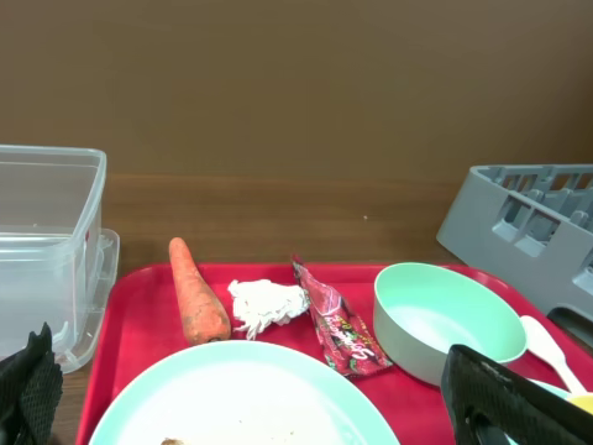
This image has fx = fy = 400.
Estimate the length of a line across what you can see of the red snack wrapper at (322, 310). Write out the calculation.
Physical size ~ 11.9 cm
Endpoints: (292, 266), (368, 375)
Size in the image = sqrt((368 - 292)**2 + (375 - 266)**2) = 133 px
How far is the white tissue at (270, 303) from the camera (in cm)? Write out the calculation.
Physical size ~ 6.4 cm
Endpoints: (234, 312), (304, 296)
Size in the image = sqrt((304 - 234)**2 + (312 - 296)**2) = 72 px
Distance = focal length * physical size / size in the image = 400 * 6.4 / 72 = 35.6 cm
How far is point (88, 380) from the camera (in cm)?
28.5
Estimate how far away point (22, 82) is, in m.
0.515
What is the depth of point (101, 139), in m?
0.573
